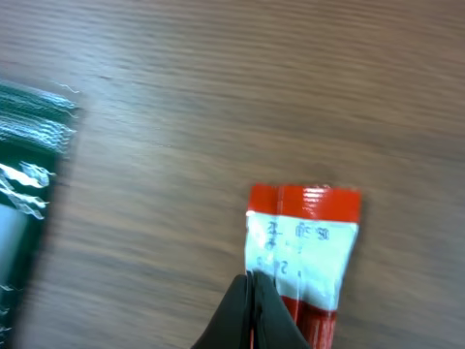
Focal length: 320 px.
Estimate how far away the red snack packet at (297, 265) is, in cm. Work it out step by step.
Actual span ≈ 3.0 cm
Opposite edges: (245, 261), (345, 270)
Apparent span = √((345 - 245)² + (270 - 261)²) = 100 px
Distance from the camera = focal length × actual span / apparent span = 320 × 3.0 / 100 = 9.6 cm
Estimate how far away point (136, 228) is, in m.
0.104
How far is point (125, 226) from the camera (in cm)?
10.4
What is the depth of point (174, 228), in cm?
10.2
